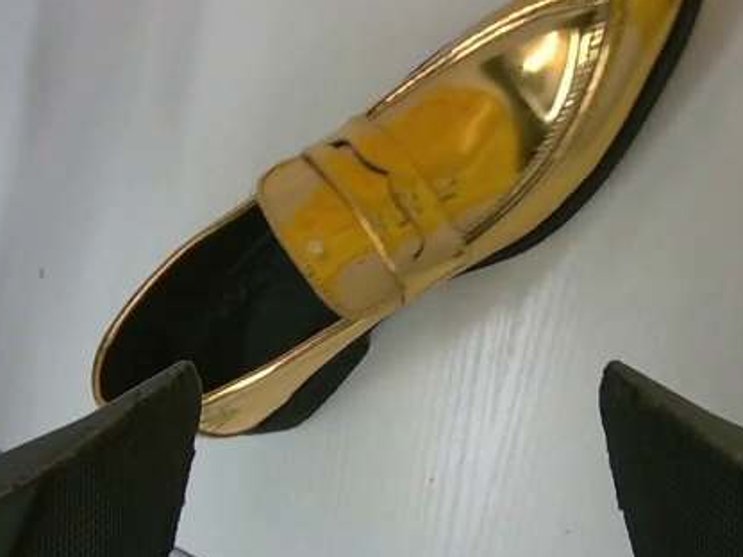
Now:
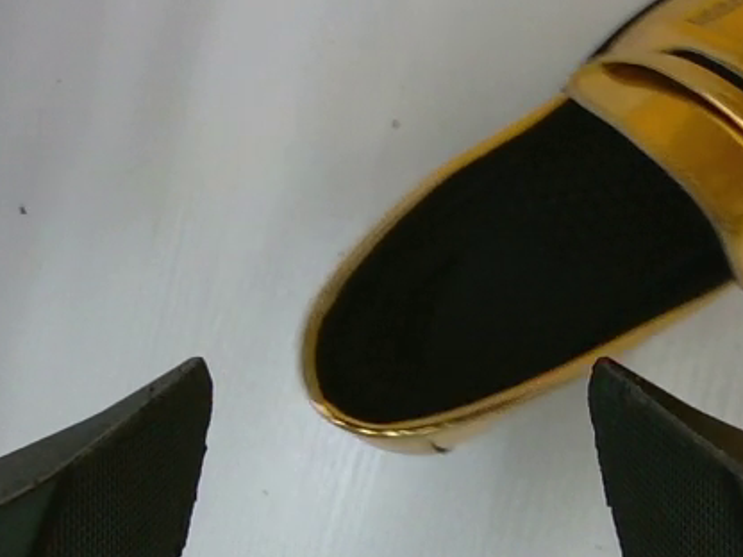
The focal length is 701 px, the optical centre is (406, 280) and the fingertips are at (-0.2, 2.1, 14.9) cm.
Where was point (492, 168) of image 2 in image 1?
[226, 239]
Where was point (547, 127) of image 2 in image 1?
[253, 214]
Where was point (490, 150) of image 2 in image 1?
[221, 226]
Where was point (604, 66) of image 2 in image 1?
[286, 162]
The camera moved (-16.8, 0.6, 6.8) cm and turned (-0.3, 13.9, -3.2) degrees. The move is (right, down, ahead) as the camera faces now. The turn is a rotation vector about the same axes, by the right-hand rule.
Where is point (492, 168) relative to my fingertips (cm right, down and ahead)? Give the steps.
Same point in image 1: (226, 239)
Lens distortion: small
Corrected for the turn = (226, 239) rotated by (0.3, -13.9, 3.2) degrees = (32, 215)
Disparity in x = 32 - 492 = -460 px
Pixels from centre = 32 - 406 = -374 px
Depth = (focal length * move right - pixels from centre * move ahead) / disparity = (701 * (-16.8) - (-374) * 6.8) / (-460) = (-11776.8 - (-2543.2)) / (-460) = -9233.6 / (-460) = 20.1 cm
Right of the camera = (x - centre x) * depth / focal length = (492 - 406) * 20.1 / 701 = 2.5 cm
Down from the camera = (y - centre y) * depth / focal length = (168 - 280) * 20.1 / 701 = -3.2 cm
From the fingertips = (right, down, depth) - fingertips = (2.5, -3.2, 20.1) - (-0.2, 2.1, 14.9) = (2.7, -5.3, 5.2) cm
Between the fingers? no
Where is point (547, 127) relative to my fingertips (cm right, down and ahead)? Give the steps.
Same point in image 1: (253, 214)
Lens distortion: small
Corrected for the turn = (253, 214) rotated by (0.3, -13.9, 3.2) degrees = (65, 190)
Disparity in x = 65 - 547 = -482 px
Pixels from centre = 65 - 406 = -341 px
Depth = (focal length * move right - pixels from centre * move ahead) / disparity = (701 * (-16.8) - (-341) * 6.8) / (-482) = (-11776.8 - (-2318.8)) / (-482) = -9458 / (-482) = 19.6 cm
Right of the camera = (x - centre x) * depth / focal length = (547 - 406) * 19.6 / 701 = 3.9 cm
Down from the camera = (y - centre y) * depth / focal length = (127 - 280) * 19.6 / 701 = -4.3 cm
From the fingertips = (right, down, depth) - fingertips = (3.9, -4.3, 19.6) - (-0.2, 2.1, 14.9) = (4.1, -6.4, 4.7) cm
Between the fingers? no
